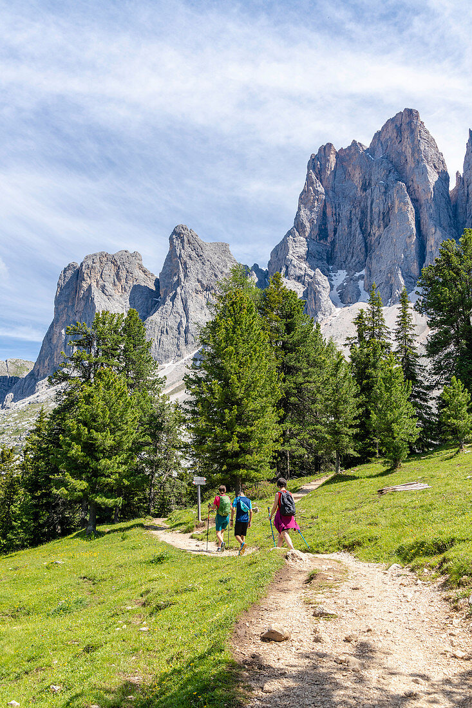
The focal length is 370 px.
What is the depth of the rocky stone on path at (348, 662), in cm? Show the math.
Edge pixels: (336, 657), (361, 670)
Actual span ≈ 39.9 cm
Apparent span = sqrt((361 - 336)^2 + (670 - 657)^2) = 28 px
Distance from the camera = focal length * actual span / apparent span = 370 * 39.9 / 28 = 527.2 cm
